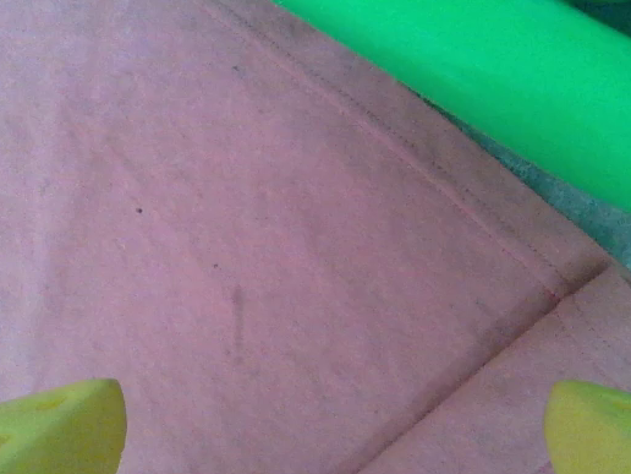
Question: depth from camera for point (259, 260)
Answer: Around 182mm

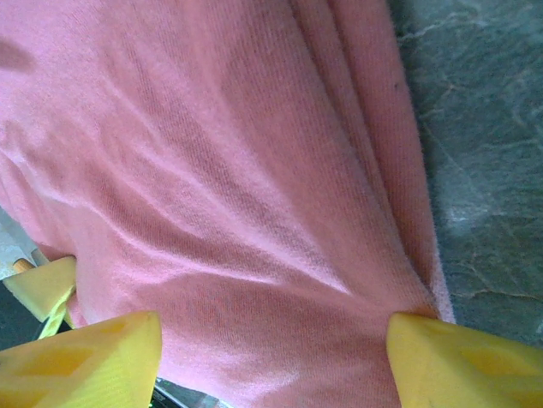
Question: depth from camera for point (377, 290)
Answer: Around 90mm

